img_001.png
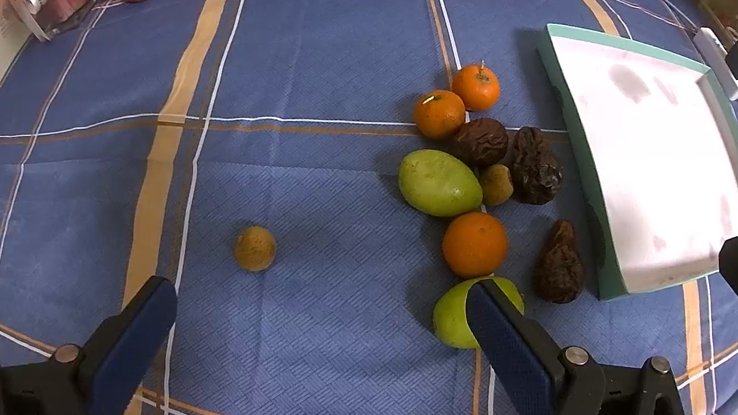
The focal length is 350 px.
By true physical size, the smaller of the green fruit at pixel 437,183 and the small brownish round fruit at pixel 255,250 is the small brownish round fruit.
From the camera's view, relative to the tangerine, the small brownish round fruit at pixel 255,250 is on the left.
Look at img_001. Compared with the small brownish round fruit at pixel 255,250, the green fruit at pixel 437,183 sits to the right in the photo.
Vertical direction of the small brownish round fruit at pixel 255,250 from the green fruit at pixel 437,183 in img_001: down
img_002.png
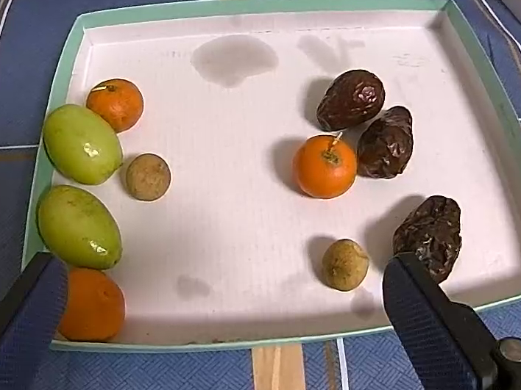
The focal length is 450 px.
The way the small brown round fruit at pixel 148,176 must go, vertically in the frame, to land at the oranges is up.
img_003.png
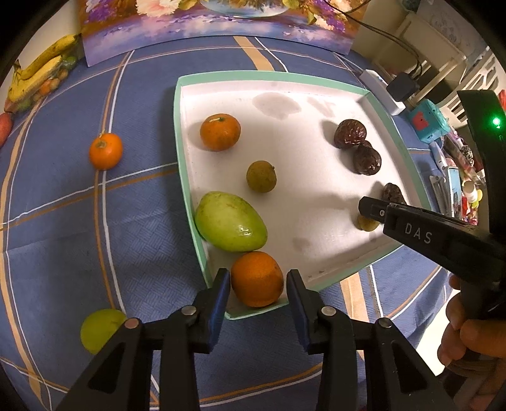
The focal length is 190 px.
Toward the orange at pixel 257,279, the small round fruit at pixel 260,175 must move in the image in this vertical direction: down.
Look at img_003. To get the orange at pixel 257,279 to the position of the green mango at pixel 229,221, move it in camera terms 1.7 centimeters to the left, 3.4 centimeters up and 0.8 centimeters forward.
